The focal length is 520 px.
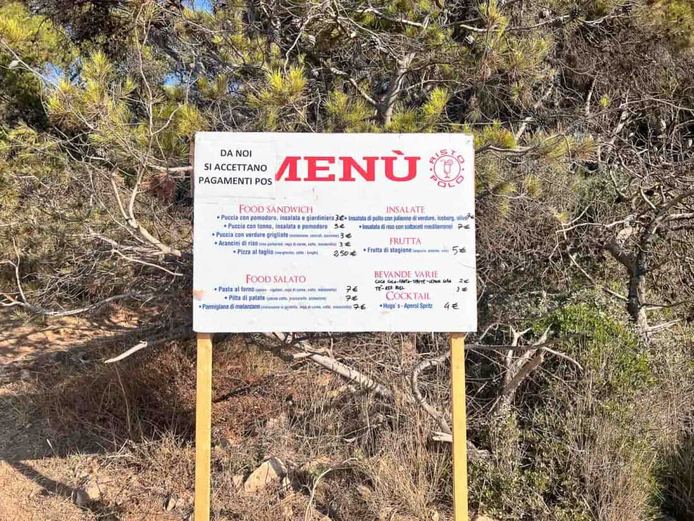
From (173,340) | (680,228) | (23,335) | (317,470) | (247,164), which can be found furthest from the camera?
(23,335)

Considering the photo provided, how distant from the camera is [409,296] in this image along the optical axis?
279 centimetres

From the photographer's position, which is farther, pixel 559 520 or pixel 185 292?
pixel 185 292

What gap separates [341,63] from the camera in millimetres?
4758

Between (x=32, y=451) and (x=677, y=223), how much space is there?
20.4 feet

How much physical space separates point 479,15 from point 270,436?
12.3 feet

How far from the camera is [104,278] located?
13.6 feet

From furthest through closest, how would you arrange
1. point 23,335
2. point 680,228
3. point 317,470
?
point 23,335 → point 680,228 → point 317,470

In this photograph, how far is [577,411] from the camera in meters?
3.63

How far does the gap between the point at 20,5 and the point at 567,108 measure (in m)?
6.00

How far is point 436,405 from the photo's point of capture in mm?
3848

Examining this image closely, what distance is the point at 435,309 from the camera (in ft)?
9.15

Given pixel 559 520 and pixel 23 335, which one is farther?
pixel 23 335

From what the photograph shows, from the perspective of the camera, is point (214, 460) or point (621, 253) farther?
point (621, 253)

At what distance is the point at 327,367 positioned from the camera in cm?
370

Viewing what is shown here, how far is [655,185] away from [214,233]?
4120 mm

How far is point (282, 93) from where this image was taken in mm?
3379

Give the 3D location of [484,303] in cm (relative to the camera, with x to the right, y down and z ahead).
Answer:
(125, 39, 468)

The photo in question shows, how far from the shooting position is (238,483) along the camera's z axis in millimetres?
3529

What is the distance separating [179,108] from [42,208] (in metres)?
1.41

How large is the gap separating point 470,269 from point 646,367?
2147mm

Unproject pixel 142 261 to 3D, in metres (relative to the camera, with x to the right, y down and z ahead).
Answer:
(-1.36, 0.01, 3.43)

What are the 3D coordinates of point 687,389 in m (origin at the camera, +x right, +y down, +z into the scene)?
(2.74, 1.04, 4.16)
